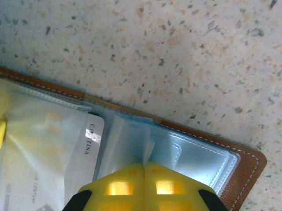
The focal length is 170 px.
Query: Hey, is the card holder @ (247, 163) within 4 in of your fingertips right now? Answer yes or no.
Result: Yes.
